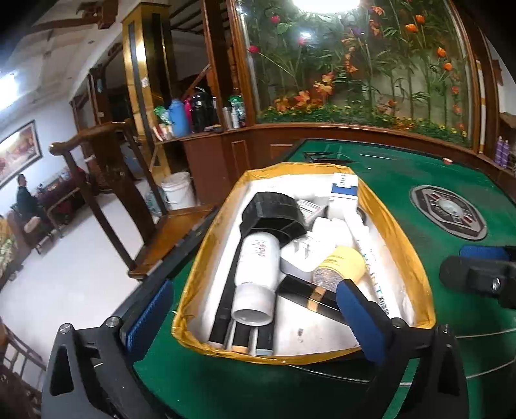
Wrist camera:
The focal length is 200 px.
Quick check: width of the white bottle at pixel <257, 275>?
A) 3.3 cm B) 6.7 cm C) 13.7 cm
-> A)
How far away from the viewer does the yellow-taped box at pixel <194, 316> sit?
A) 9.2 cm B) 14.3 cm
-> B)
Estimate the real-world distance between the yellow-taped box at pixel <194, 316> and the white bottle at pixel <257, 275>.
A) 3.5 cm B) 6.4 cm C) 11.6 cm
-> B)
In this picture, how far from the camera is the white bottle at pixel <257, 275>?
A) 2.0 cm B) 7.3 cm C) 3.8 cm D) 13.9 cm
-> D)
